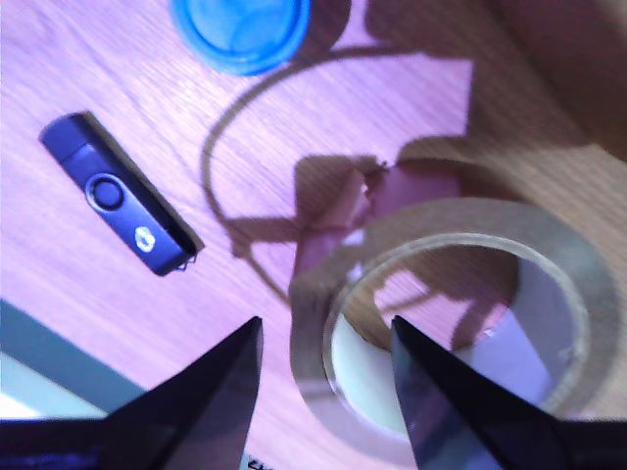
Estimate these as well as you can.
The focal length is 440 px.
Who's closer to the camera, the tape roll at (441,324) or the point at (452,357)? Closer: the point at (452,357)
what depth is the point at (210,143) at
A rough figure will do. The camera is 7 inches from the point at (210,143).
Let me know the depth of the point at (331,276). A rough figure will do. Around 5 inches.
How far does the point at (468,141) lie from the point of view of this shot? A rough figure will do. That's 7 inches.
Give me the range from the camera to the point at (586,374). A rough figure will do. I'd estimate 6 inches.
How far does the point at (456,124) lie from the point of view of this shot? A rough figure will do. About 6 inches from the camera.
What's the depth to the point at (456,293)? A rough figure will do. Estimated at 8 inches.
